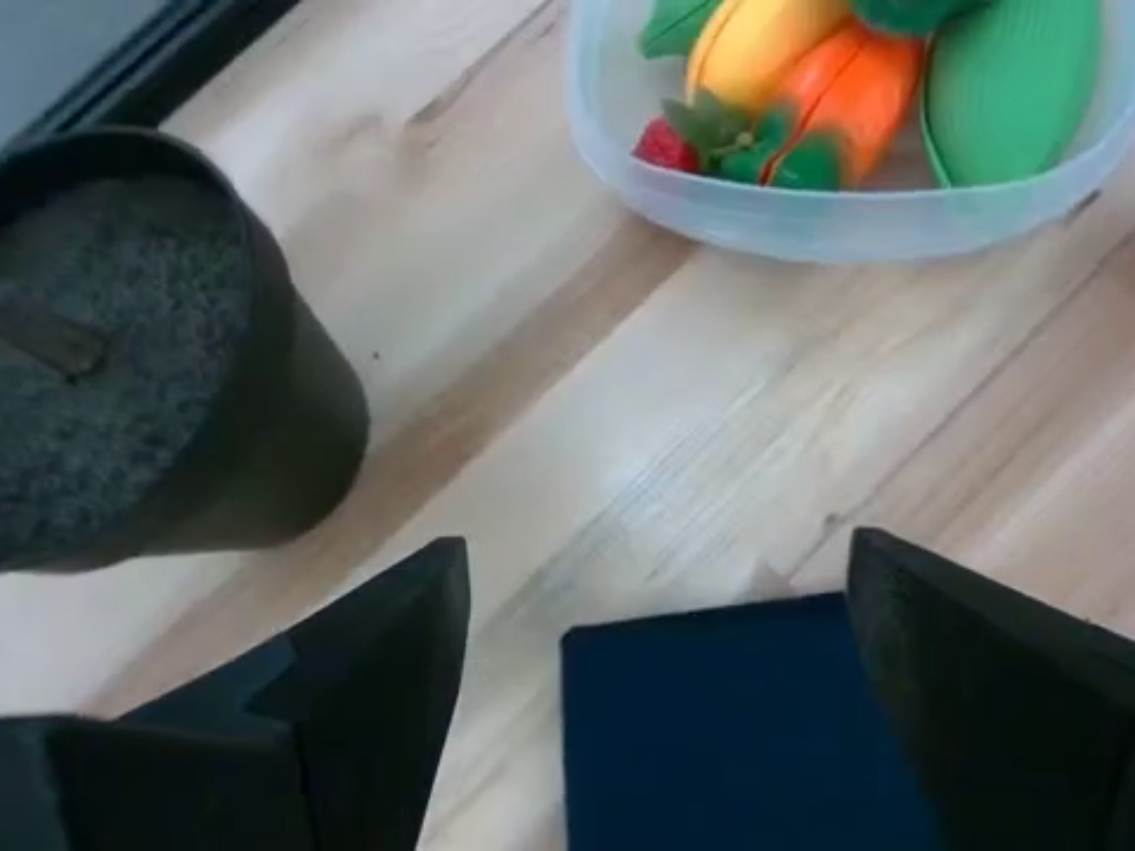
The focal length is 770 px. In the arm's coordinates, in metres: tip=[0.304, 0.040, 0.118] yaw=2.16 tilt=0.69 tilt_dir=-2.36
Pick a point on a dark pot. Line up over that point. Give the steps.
Dark pot: pixel (79, 355)
Spot straight below the gripper: (687, 633)
Error right in the image ~ -0.151 m
Error up in the image ~ 0.067 m
Image right, in the arm's axes = (cos(yaw), sin(yaw)) = (cos(2.16), sin(2.16)) = (-0.556, 0.831)
Image up, in the arm's axes = (-sin(yaw), cos(yaw)) = (-0.831, -0.556)
Move = error right * image right + error up * image up = -0.151 * (-0.556, 0.831) + 0.067 * (-0.831, -0.556) = (0.028, -0.163) m
Target = tip + move = (0.304, 0.040) + (0.028, -0.163) = (0.332, -0.123) m
Length of the move = sqrt(0.028**2 + (-0.163)**2) = 0.165 m
Lined up before moving (within 0.02 m)? 0.165 >= 0.02, so no
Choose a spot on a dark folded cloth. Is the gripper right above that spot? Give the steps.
Dark folded cloth: pixel (738, 724)
Spot straight below the gripper: (687, 633)
Error right in the image ~ 0.014 m
Error up in the image ~ -0.025 m
Image right, in the arm's axes = (cos(yaw), sin(yaw)) = (cos(2.16), sin(2.16)) = (-0.556, 0.831)
Image up, in the arm's axes = (-sin(yaw), cos(yaw)) = (-0.831, -0.556)
Move = error right * image right + error up * image up = 0.014 * (-0.556, 0.831) + (-0.025) * (-0.831, -0.556) = (0.013, 0.026) m
Target = tip + move = (0.304, 0.040) + (0.013, 0.026) = (0.317, 0.066) m
Length of the move = sqrt(0.013**2 + 0.026**2) = 0.029 m
Lined up (within 0.02 m)? 0.029 >= 0.02, so no
